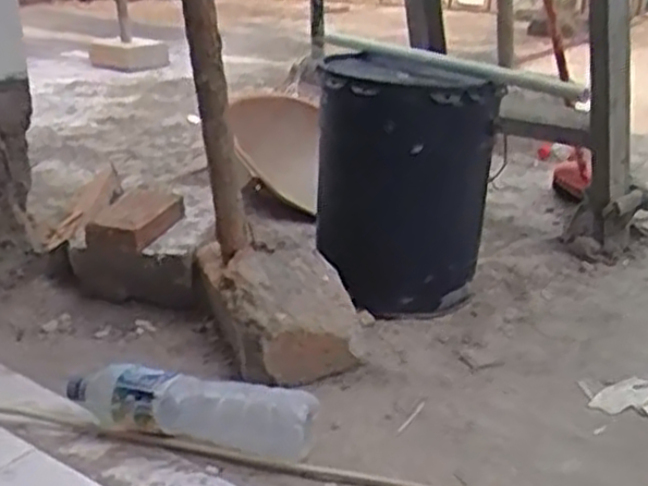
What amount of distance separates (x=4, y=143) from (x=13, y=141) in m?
0.020

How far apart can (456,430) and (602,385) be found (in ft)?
0.761

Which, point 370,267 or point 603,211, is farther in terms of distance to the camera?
point 603,211

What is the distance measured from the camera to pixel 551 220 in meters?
1.787

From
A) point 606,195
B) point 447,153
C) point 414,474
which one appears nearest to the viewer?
point 414,474

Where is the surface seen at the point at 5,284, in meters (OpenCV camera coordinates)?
(-0.530, 0.070, 1.450)

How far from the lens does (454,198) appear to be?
4.412ft

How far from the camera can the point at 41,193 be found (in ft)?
6.306

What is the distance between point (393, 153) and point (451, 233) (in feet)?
0.519

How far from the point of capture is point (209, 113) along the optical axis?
4.110 feet

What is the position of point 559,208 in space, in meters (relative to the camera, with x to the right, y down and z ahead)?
(0.520, -0.076, 1.865)

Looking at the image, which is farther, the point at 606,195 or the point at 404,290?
the point at 606,195

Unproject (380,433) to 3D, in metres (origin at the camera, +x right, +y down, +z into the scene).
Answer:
(0.072, 0.241, 1.081)

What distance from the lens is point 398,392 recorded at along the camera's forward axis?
1149 millimetres

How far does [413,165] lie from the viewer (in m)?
1.271

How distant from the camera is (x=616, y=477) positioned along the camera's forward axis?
954 mm

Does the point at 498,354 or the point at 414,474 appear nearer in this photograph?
the point at 414,474

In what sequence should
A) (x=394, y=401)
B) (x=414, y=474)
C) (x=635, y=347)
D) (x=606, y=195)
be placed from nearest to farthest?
(x=414, y=474) < (x=394, y=401) < (x=635, y=347) < (x=606, y=195)

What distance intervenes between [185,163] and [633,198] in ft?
3.858

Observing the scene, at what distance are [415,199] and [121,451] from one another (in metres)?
0.555

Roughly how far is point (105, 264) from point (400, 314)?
0.485 m

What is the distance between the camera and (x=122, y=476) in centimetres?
100.0

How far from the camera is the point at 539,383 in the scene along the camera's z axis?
3.695ft
